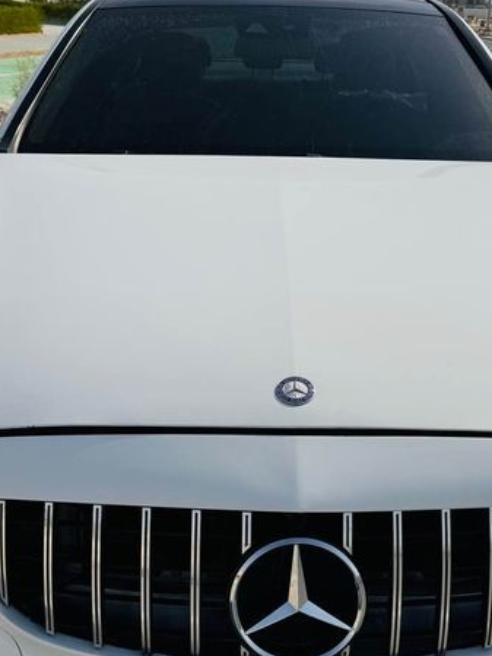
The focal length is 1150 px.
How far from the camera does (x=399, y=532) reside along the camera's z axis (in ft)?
5.72

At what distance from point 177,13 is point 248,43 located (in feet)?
1.01

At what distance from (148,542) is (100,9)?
98.8 inches

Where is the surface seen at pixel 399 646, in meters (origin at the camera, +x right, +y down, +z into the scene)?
(0.24, 0.49, 1.78)

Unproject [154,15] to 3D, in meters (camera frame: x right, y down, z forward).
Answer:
(-0.30, -1.02, 3.71)

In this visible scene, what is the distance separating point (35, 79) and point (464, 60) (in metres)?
1.32

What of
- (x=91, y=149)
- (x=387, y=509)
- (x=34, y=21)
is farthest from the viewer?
(x=34, y=21)

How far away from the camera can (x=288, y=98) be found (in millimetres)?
3350

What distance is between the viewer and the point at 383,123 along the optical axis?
326 centimetres

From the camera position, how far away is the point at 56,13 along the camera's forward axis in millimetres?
49217

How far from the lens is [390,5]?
391 cm

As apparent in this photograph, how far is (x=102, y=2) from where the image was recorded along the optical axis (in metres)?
3.91

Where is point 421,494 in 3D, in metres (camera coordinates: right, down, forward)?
(0.27, 0.25, 1.74)

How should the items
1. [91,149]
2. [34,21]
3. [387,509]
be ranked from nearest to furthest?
[387,509] < [91,149] < [34,21]

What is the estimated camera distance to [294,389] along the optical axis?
1864 millimetres

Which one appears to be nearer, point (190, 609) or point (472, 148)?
point (190, 609)

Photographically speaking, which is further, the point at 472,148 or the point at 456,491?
the point at 472,148

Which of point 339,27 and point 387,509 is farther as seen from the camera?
point 339,27

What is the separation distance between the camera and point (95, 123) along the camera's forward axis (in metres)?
3.22

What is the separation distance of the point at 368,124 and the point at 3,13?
111 feet

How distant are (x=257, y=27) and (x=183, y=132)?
24.9 inches

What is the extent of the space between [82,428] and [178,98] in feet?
5.67

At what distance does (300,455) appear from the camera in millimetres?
1757
